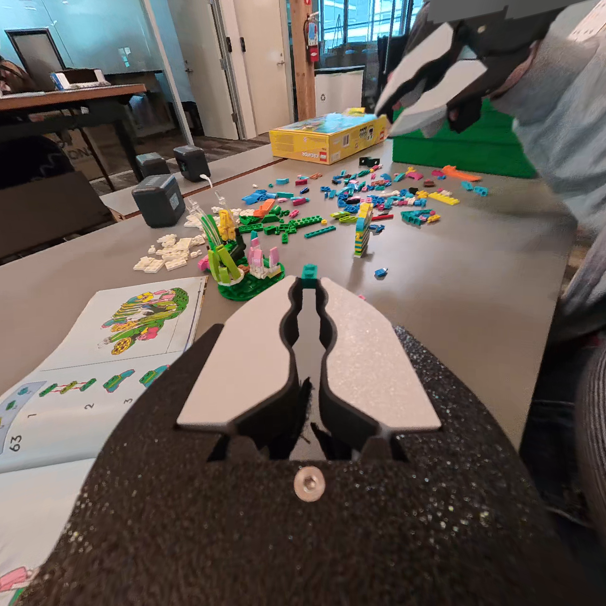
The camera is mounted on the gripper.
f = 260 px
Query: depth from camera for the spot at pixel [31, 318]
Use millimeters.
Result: The camera is 284 mm from the spot at pixel [31, 318].
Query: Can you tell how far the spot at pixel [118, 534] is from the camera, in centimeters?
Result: Looks like 4.4 cm.
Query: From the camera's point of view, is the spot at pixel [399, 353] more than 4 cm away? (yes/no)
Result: yes
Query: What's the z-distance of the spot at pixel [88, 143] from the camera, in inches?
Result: It's about 81.5 in away.
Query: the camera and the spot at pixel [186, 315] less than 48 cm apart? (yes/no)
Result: yes
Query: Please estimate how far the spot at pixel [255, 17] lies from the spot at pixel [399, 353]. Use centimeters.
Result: Somewhere around 548.5 cm.
